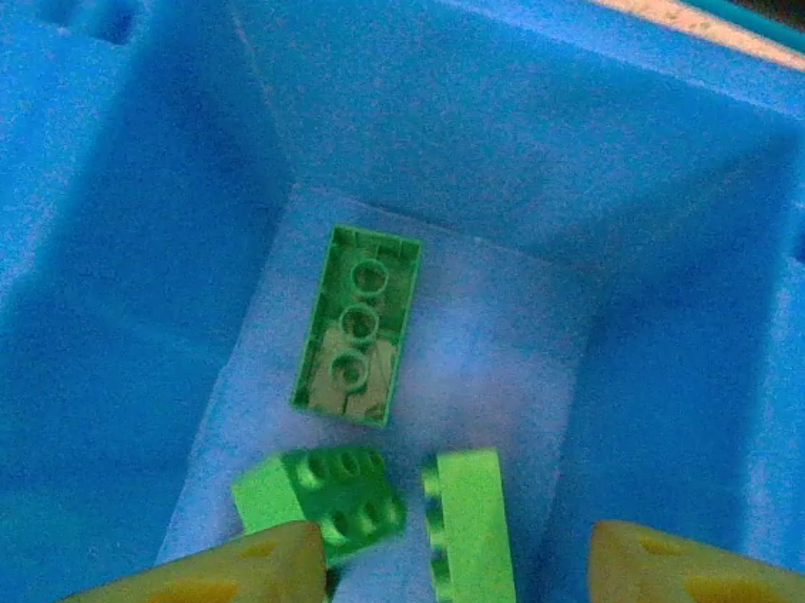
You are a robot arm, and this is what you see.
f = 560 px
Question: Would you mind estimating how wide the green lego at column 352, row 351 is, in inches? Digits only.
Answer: 1.2

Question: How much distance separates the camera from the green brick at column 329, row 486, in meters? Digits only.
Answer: 0.151

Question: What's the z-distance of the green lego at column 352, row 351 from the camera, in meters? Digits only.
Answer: 0.177

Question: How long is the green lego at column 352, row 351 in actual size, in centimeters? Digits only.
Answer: 6.1

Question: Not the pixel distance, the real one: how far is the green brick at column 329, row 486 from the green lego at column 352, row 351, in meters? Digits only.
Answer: 0.045

